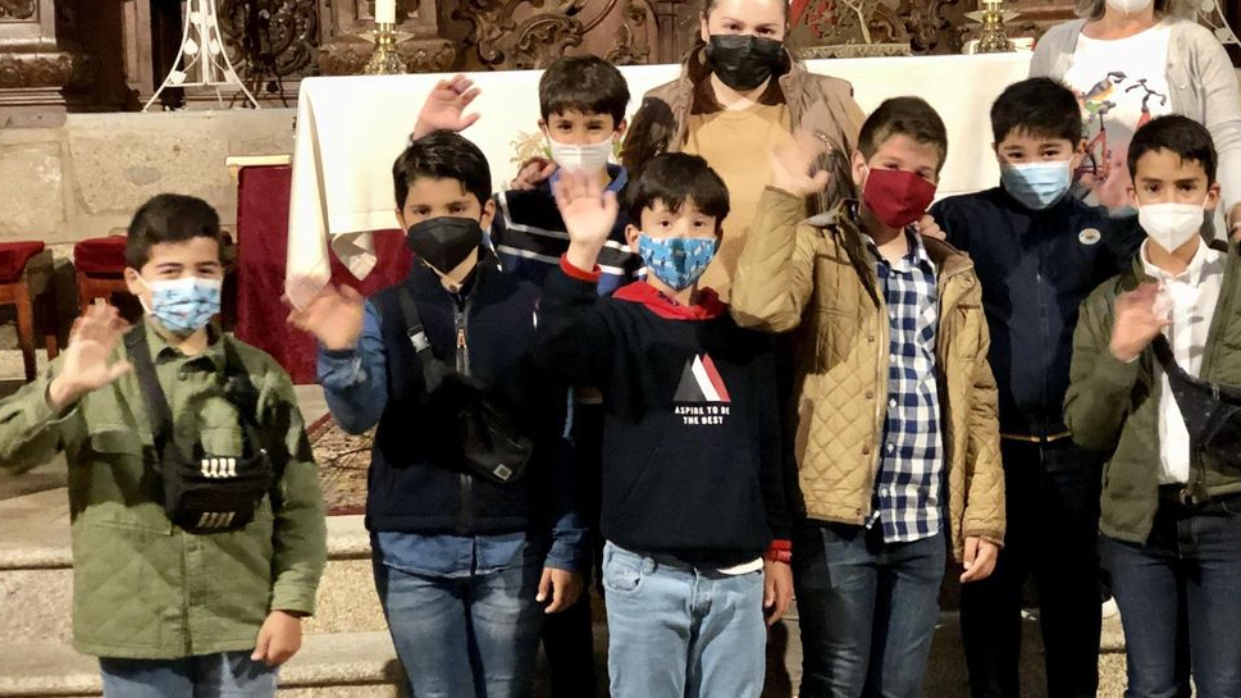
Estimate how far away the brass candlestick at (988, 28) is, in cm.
571.9
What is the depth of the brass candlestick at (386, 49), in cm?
579.7
